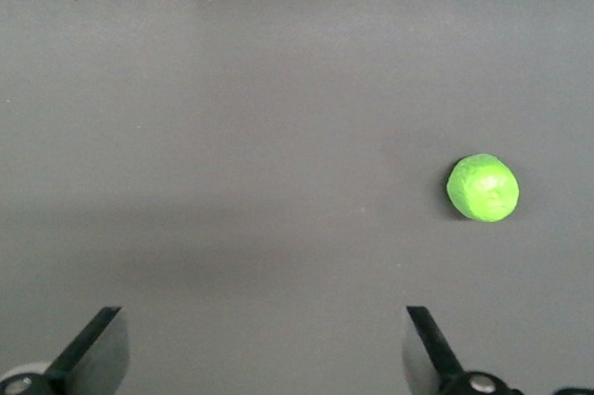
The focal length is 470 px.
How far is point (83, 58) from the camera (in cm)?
55.7
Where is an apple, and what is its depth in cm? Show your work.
Location: (484, 188)
Opposite edges: (457, 163), (509, 214)
Size in pixels = √((509 − 457)² + (214 − 163)²) = 73 px
Real size ≈ 7.9 cm
Depth = focal length × real size ÷ size in pixels = 470 × 7.9 ÷ 73 = 50.9 cm
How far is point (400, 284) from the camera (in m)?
0.59
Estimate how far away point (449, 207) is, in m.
0.58
